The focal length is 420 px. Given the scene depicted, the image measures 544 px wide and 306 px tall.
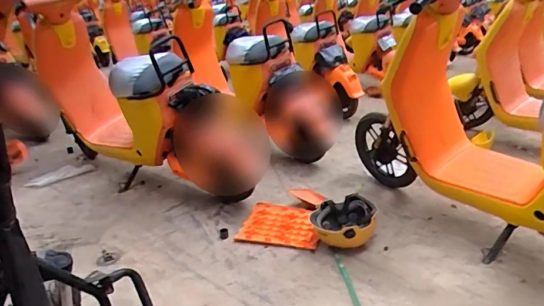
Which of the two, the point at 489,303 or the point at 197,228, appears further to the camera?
the point at 197,228

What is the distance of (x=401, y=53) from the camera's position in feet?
4.857

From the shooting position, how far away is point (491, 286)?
1375mm

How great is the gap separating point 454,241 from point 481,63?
4.343 ft

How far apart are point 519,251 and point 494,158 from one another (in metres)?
0.359

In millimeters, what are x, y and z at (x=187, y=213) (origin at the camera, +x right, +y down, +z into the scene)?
(-372, 266, 1828)

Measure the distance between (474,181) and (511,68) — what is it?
1049 millimetres

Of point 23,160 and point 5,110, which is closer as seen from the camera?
point 23,160

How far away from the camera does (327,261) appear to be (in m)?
1.520

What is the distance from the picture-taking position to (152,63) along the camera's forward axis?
1.533 meters

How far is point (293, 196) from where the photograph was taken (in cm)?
198.1

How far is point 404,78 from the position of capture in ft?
5.024

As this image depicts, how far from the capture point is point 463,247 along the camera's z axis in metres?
1.561

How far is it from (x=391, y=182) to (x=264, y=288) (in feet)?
2.807

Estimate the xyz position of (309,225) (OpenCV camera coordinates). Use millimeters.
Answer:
(153, 301, 1722)

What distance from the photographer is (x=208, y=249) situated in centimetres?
160.4

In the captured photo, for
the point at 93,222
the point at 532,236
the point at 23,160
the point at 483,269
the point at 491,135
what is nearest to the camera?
the point at 483,269

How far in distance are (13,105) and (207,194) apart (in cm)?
139.8

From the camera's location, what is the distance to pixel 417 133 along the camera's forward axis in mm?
1674

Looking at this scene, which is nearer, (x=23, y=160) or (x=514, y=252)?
(x=514, y=252)

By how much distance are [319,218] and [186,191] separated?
0.708 meters

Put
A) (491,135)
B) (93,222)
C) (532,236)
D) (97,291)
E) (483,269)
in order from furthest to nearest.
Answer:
(491,135), (93,222), (532,236), (483,269), (97,291)

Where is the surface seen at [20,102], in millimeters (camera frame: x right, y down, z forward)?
(-1440, -289, 2379)
